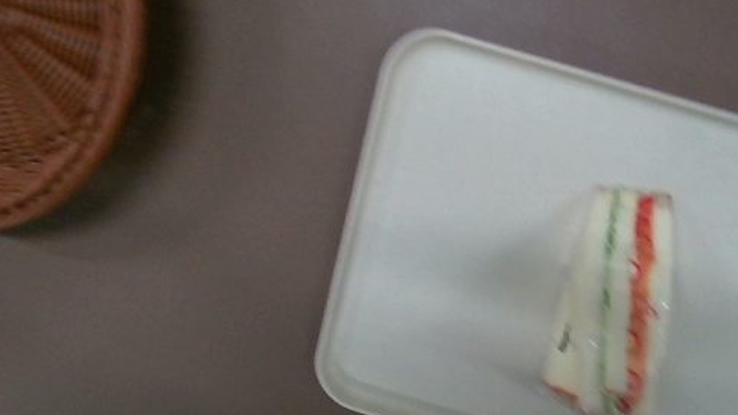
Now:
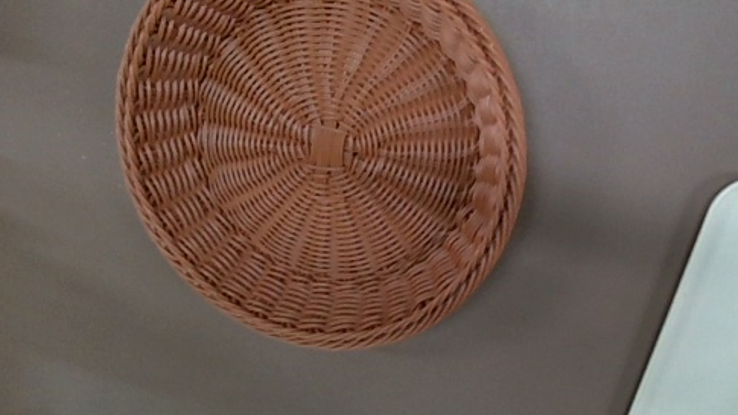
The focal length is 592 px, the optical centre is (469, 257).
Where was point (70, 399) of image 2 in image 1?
out of view
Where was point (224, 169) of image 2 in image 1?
out of view
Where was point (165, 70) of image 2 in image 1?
out of view
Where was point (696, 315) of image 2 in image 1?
[391, 206]
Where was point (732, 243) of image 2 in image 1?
[421, 116]
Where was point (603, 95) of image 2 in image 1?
out of view
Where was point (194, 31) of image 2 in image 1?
out of view
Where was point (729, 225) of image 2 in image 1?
[415, 94]
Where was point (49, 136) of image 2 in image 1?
out of view
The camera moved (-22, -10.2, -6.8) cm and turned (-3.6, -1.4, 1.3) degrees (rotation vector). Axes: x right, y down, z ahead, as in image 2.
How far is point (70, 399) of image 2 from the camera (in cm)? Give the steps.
In image 1: out of view, so can't triangulate
Depth by eye ≈ 56.6 cm
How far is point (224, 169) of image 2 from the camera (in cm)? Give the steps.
In image 1: out of view, so can't triangulate
Depth by eye ≈ 46.1 cm
